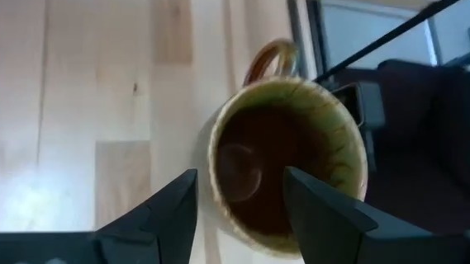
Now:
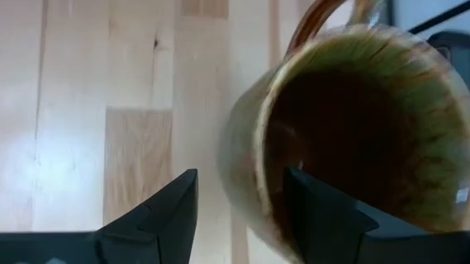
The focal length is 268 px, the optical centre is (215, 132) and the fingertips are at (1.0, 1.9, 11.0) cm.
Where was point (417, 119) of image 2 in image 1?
[327, 136]
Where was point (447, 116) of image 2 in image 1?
[344, 133]
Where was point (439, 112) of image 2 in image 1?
[339, 130]
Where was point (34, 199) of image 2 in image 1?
[34, 221]
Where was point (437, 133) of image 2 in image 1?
[340, 145]
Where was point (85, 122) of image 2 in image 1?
[78, 155]
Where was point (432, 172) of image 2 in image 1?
[340, 172]
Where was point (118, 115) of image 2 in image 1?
[106, 148]
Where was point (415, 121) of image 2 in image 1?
[326, 137]
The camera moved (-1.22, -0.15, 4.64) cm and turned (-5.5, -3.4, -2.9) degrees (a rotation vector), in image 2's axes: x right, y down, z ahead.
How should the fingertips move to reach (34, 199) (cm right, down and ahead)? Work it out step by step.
In image 1: (34, 221)
Lens distortion: small
Without the rotation = (34, 221) rotated by (5.5, 3.4, 2.9) degrees = (57, 182)
Disparity in x = 57 - 34 = 23 px
Pixels from centre = 57 - 215 = -158 px
Depth = (focal length · move right - pixels from centre · move ahead) / disparity = (268 · (-1.22) - (-158) · 4.64) / 23 = (-326.96 - (-733.12)) / 23 = 406.16 / 23 = 17.7 cm
Right of the camera = (x - centre x) · depth / focal length = (34 - 215) · 17.7 / 268 = -12.0 cm
Down from the camera = (y - centre y) · depth / focal length = (199 - 132) · 17.7 / 268 = 4.4 cm
From the fingertips = (right, down, depth) - fingertips = (-12.0, 4.4, 17.7) - (1.0, 1.9, 11.0) = (-13.0, 2.5, 6.7) cm
If I closed now, would that point be between the fingertips? no
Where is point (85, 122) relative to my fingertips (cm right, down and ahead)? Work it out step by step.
In image 1: (78, 155)
Lens distortion: small
Without the rotation = (78, 155) rotated by (5.5, 3.4, 2.9) degrees = (97, 123)
Disparity in x = 97 - 85 = 12 px
Pixels from centre = 97 - 215 = -118 px
Depth = (focal length · move right - pixels from centre · move ahead) / disparity = (268 · (-1.22) - (-118) · 4.64) / 12 = (-326.96 - (-547.52)) / 12 = 220.56 / 12 = 18.4 cm
Right of the camera = (x - centre x) · depth / focal length = (85 - 215) · 18.4 / 268 = -8.9 cm
Down from the camera = (y - centre y) · depth / focal length = (122 - 132) · 18.4 / 268 = -0.7 cm
From the fingertips = (right, down, depth) - fingertips = (-8.9, -0.7, 18.4) - (1.0, 1.9, 11.0) = (-9.9, -2.6, 7.4) cm
If I closed now, would that point be between the fingertips? no
